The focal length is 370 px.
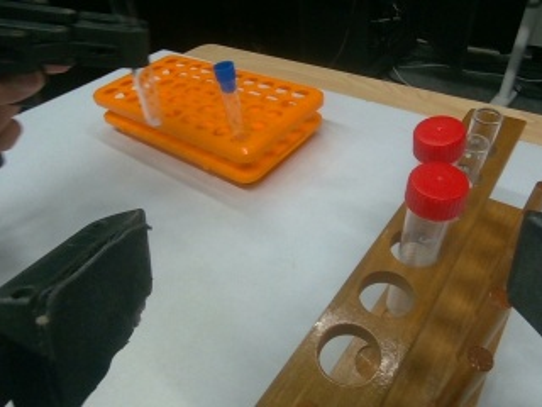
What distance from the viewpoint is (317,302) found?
0.246 meters

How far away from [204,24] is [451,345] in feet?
5.279

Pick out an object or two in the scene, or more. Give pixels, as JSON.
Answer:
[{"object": "wooden rack", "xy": [441, 312]}, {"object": "uncapped clear tube", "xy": [486, 128]}]

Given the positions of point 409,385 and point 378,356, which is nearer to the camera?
point 378,356

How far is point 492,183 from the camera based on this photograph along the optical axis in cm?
18.8

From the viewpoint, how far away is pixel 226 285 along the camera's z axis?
0.874 ft

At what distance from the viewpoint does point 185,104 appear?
1.253 ft

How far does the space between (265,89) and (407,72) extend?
5.581 feet

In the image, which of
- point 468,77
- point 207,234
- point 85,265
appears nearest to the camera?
point 85,265

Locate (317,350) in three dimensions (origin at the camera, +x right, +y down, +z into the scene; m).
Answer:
(0.017, 0.055, 0.136)

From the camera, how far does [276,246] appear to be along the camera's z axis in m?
0.287

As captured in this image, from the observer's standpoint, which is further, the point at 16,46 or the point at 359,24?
the point at 359,24

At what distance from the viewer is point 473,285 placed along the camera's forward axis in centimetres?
22.2

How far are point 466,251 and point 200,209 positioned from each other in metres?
0.215

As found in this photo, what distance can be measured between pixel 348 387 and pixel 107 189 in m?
0.317

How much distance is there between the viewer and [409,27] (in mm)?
1845

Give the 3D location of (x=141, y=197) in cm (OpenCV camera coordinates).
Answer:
(-12.1, -0.6, 35.2)

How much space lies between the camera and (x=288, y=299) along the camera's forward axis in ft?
0.823
